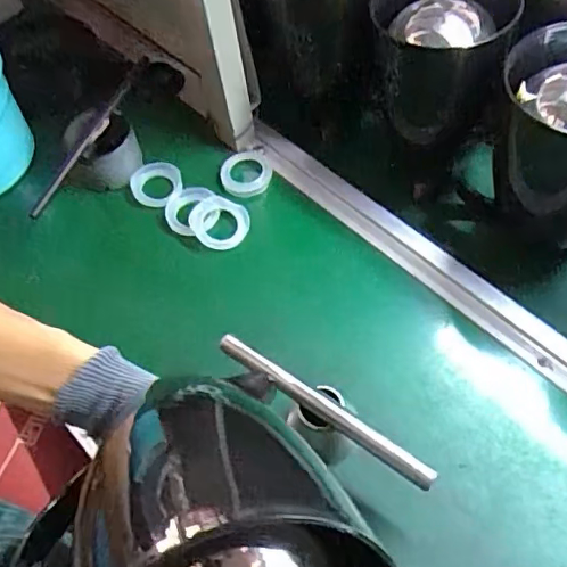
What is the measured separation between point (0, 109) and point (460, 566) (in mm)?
641

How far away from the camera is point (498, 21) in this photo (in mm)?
578

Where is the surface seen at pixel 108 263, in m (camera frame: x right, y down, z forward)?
(-0.204, -0.023, 0.748)

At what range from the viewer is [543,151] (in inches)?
23.01

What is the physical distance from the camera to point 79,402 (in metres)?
0.401

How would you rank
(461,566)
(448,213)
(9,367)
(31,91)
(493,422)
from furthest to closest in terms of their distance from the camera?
(31,91), (448,213), (493,422), (461,566), (9,367)

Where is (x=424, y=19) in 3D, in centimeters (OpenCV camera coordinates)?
(12.6, -23.5, 57.2)

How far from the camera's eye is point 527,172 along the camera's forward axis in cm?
60.9

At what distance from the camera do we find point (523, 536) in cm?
49.4

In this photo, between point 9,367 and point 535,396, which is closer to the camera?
point 9,367

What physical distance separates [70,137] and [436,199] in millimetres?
436

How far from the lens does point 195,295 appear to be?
0.727 metres

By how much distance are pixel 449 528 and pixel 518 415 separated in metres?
0.118

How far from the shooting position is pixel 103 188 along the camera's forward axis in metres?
0.717

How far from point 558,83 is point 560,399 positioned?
266 millimetres

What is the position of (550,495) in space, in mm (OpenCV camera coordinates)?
(215, 171, 506)

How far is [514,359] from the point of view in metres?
0.569

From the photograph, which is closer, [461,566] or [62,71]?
[461,566]

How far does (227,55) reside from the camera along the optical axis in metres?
0.646

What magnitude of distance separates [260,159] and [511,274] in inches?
11.97

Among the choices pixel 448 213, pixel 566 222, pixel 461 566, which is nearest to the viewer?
pixel 461 566

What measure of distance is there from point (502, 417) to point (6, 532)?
0.420 meters

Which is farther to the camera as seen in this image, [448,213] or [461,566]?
[448,213]
